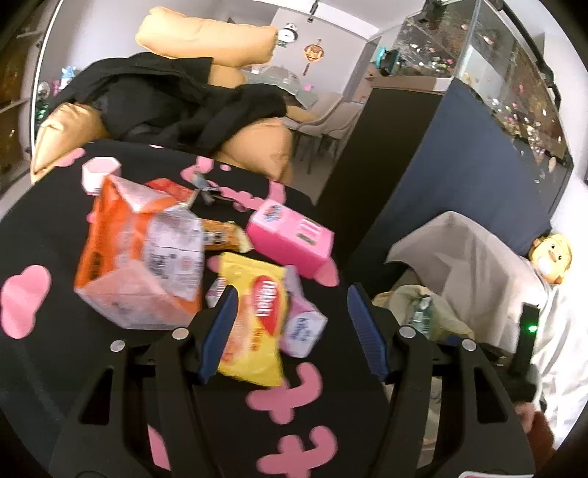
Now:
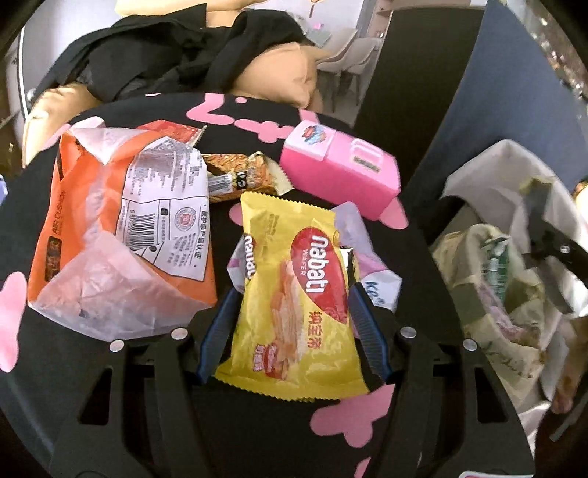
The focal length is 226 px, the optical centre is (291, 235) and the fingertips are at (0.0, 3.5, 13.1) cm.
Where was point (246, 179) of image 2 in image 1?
[220, 237]
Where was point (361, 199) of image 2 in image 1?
[299, 263]
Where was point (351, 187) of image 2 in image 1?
[292, 254]
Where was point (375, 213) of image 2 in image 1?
[309, 273]
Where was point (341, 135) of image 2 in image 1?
[294, 214]
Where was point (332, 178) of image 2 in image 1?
[280, 247]
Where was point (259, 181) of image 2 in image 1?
[229, 240]
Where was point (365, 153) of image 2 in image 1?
[307, 230]
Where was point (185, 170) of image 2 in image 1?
[188, 231]
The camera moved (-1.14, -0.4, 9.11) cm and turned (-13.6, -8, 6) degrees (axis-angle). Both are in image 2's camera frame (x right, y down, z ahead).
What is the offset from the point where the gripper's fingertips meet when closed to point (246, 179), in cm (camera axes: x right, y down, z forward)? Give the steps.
Same point in image 1: (220, 237)
Lens distortion: too large to triangulate
Depth by eye: about 16.6 cm
Right of the camera: about -3.5 cm
Down from the camera: about -4.2 cm
Offset = (right, down, depth) - fingertips = (-3.5, -4.2, 16.6) - (0.0, 3.5, 13.1) = (-3.5, -7.7, 3.5) cm
Is that point where the fingertips would close? no
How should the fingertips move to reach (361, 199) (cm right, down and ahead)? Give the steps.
Same point in image 1: (299, 263)
Lens distortion: too large to triangulate
Depth by eye: about 20.0 cm
Right of the camera: about 6.5 cm
Down from the camera: about -3.3 cm
Offset = (right, down, depth) - fingertips = (6.5, -3.3, 20.0) - (0.0, 3.5, 13.1) = (6.5, -6.8, 6.9) cm
Is that point where the fingertips would close? no
